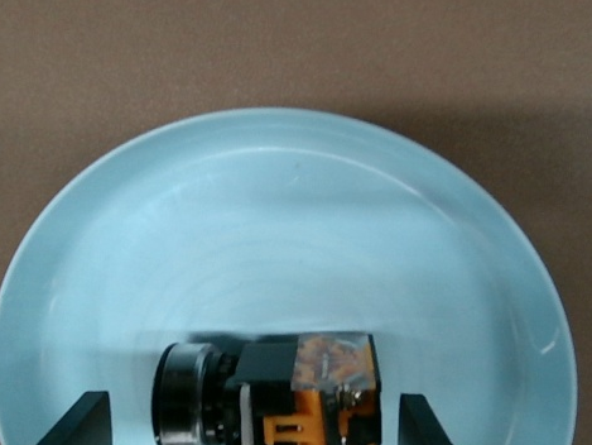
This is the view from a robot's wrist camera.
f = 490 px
What is the up/down distance the TCP must travel in the tool frame to align with the light blue plate at x=283, y=230? [centimeters] Answer: up: 6
Exercise: find the lateral displacement from the fingertips to the light blue plate at x=283, y=230. [centimeters] Answer: right: 1
Is the orange switch at x=302, y=405 on the gripper's right or left side? Answer: right
